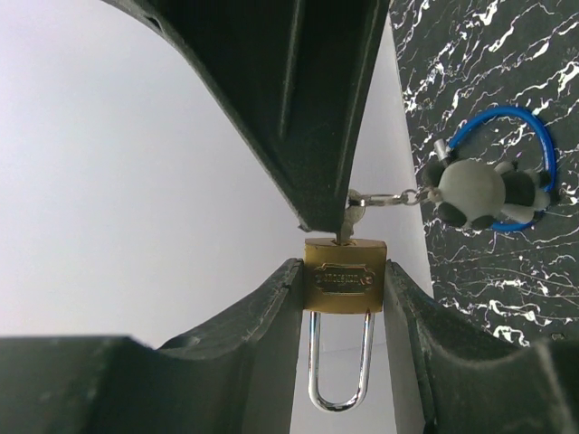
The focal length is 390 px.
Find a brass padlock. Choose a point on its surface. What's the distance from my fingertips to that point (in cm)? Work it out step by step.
Where the fingertips would meet: pixel (342, 267), depth ≈ 14.9 cm
Brass padlock: pixel (343, 276), depth ≈ 13.8 cm
Ahead = object depth - fingertip depth = 13.8 - 14.9 = -1.1 cm
Right of the fingertips ≈ 0.1 cm
Down from the fingertips ≈ 0.2 cm
Straight-line distance = √(ahead² + right² + down²) = √((-1.1)² + 0.1² + 0.2²) = 1.1 cm
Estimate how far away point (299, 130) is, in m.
0.12
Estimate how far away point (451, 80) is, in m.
0.67
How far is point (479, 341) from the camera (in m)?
0.07
